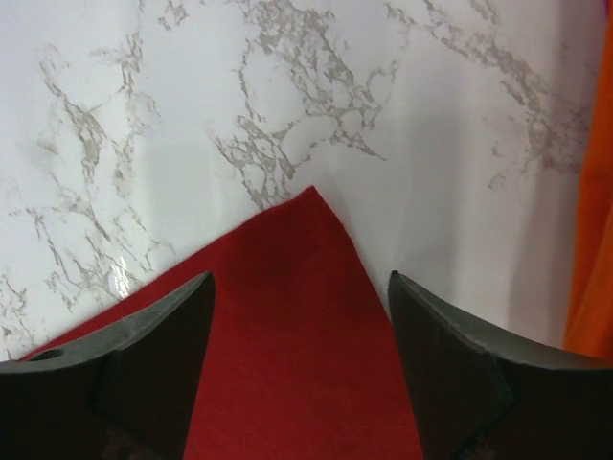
[request] From the camera's point of view, which is nearer: the point at x=484, y=274 or the point at x=15, y=302?
[reply] The point at x=484, y=274
[request] I need the actual distance from the point at x=15, y=302 to the point at x=305, y=253, not the on-screen one.
[reply] Approx. 0.150 m
[request] For this image, determine the depth of the point at x=393, y=33.
[reply] Approx. 0.138 m
[request] Give me the range from the camera to the point at x=381, y=188.
[reply] Approx. 0.148 m
[request] The point at x=305, y=253 is how far from the camera?
[reply] Approx. 0.157 m
[request] From where this photo was taken, how far away is the point at x=139, y=255?
[reply] Approx. 0.170 m
[request] What's the distance from my viewpoint to the point at x=154, y=77?
[reply] Approx. 0.155 m
[request] In the actual world, the point at x=381, y=188 is how far from the point at x=154, y=77?
[reply] Approx. 0.104 m
